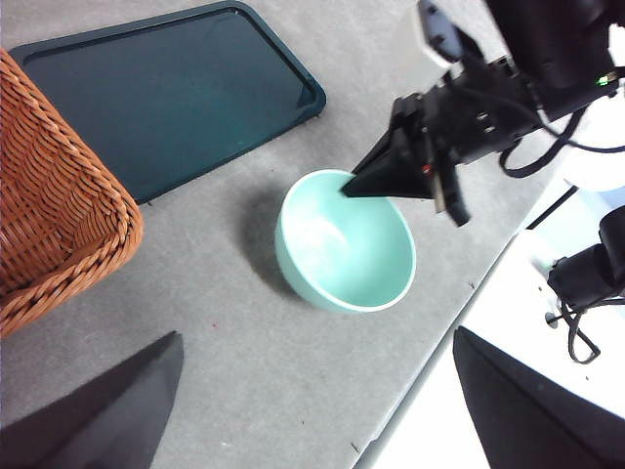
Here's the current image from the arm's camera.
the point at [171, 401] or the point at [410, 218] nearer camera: the point at [171, 401]
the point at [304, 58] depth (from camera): 0.524 m
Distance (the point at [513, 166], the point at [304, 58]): 0.324 m
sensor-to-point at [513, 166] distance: 0.621 m
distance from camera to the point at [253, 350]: 0.339 m
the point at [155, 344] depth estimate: 0.111 m
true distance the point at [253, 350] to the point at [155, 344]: 0.237 m
